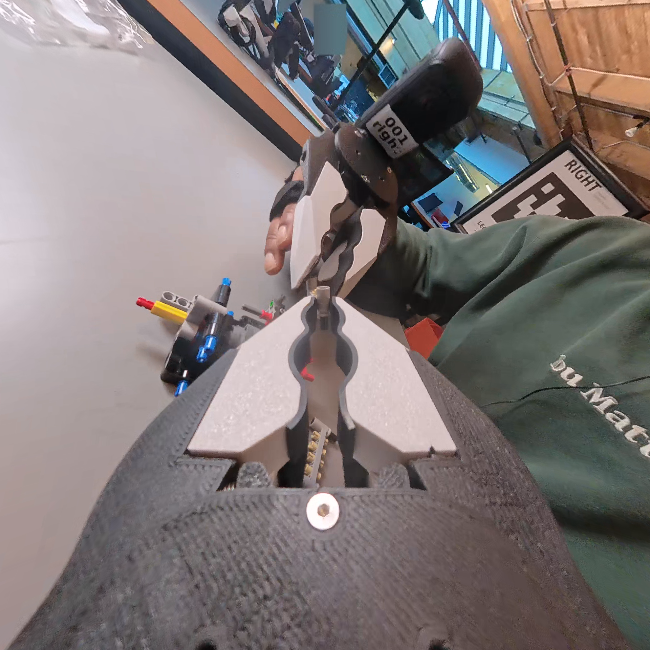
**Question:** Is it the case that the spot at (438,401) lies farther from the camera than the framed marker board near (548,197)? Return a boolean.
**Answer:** false

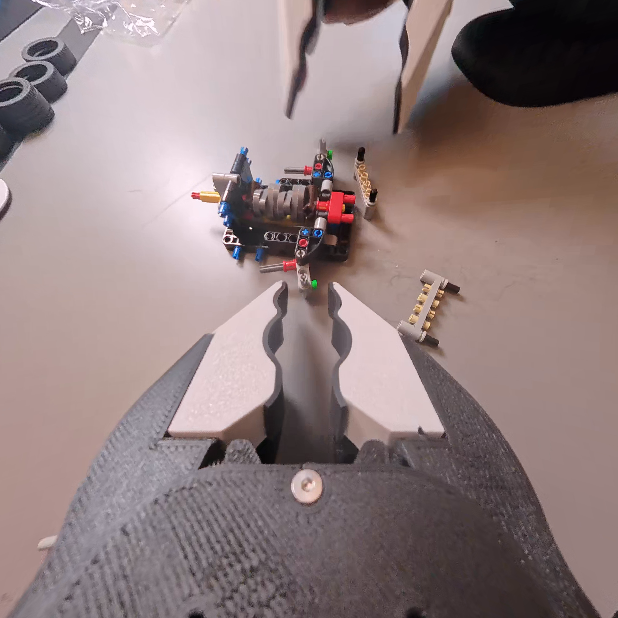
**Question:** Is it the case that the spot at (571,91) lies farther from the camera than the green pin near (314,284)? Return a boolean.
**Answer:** true

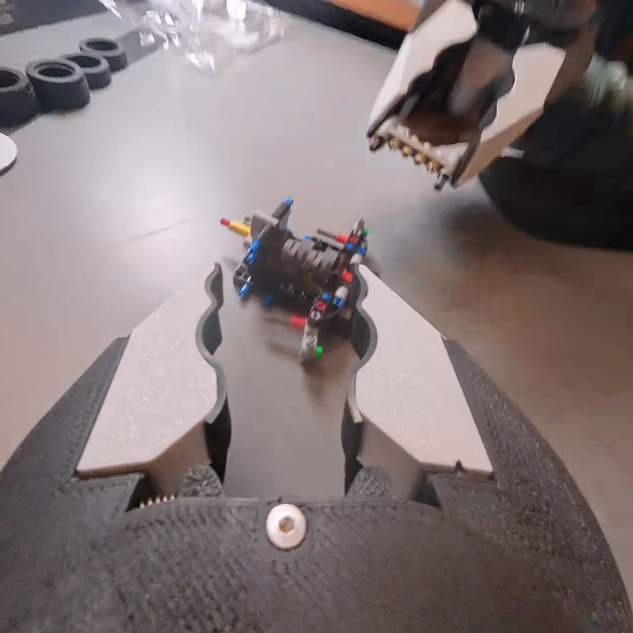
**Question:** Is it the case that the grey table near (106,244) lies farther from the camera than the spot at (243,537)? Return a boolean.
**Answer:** true

